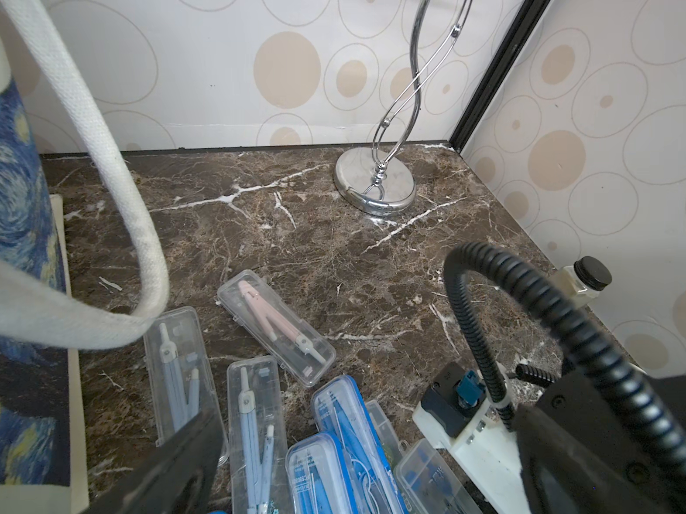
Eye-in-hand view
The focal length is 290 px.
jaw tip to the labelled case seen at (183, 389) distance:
9.1 inches
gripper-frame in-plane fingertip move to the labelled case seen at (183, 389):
left 6.3 inches, then down 4.8 inches
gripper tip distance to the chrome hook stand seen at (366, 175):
16.9 inches
